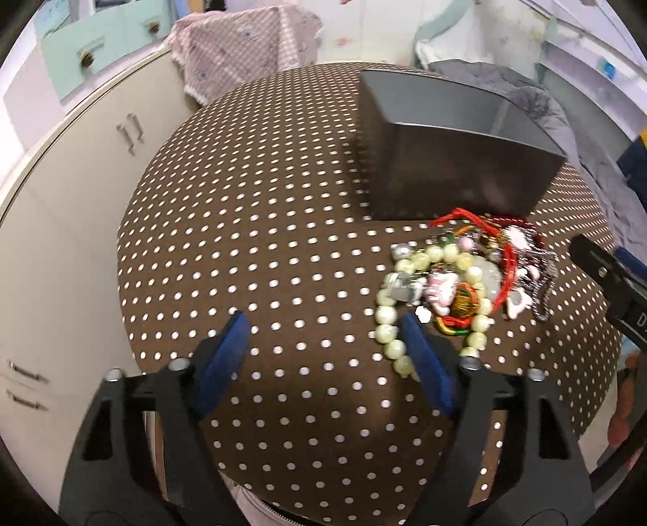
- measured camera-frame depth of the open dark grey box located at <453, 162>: 115mm.
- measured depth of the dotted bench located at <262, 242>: 146mm.
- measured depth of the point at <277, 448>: 85mm.
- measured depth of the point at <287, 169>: 182mm.
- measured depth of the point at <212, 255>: 142mm.
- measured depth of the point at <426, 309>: 115mm.
